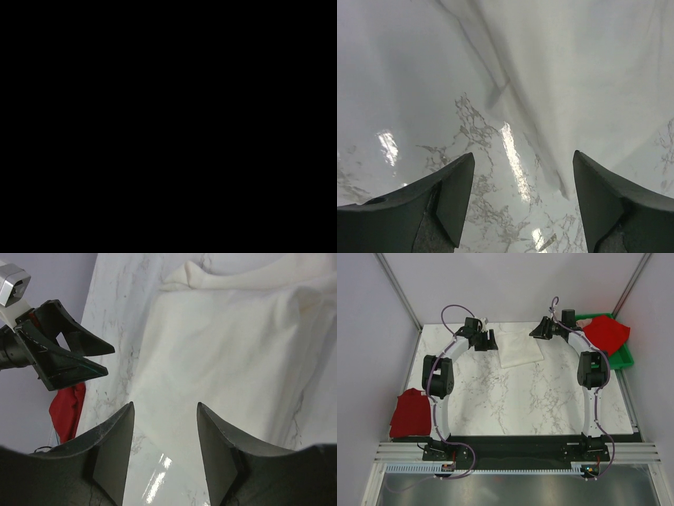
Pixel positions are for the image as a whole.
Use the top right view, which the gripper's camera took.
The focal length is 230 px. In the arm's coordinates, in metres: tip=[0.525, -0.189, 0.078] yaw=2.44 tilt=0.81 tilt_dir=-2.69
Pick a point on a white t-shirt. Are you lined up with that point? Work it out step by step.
White t-shirt: pixel (596, 66)
Where the gripper would land if lowered vertically: (495, 140)
Offset right in the picture ≈ 0.111 m
Offset up in the picture ≈ 0.070 m
Picture right, in the arm's axes = (cos(yaw), sin(yaw)) = (cos(2.44), sin(2.44)) = (-0.764, 0.645)
Picture up, in the arm's axes = (-sin(yaw), cos(yaw)) = (-0.645, -0.764)
Move = offset right * picture right + offset up * picture up = 0.111 * (-0.764, 0.645) + 0.070 * (-0.645, -0.764) = (-0.130, 0.018) m
Goal = tip + move = (0.525, -0.189) + (-0.130, 0.018) = (0.395, -0.171) m
Distance to move = sqrt((-0.130)^2 + 0.018^2) = 0.131 m
Lined up (within 0.02 m)? 0.131 >= 0.02, so no
